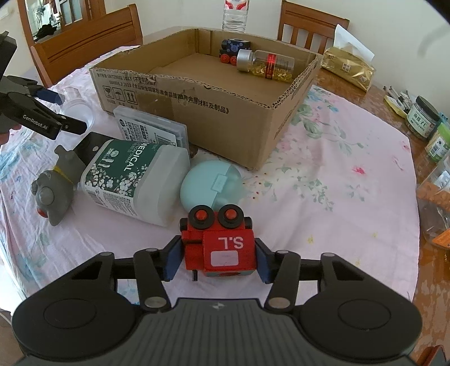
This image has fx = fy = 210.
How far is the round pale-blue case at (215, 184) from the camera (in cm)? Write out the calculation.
Real span: about 5.2 cm
Edge pixels: (181, 186), (241, 183)
Apparent span = sqrt((241 - 181)^2 + (186 - 183)^2) = 60 px
Depth = focal length * real span / apparent span = 210 * 5.2 / 60 = 18.2 cm
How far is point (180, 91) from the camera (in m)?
0.171
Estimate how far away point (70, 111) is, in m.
0.210
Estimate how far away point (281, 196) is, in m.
0.194
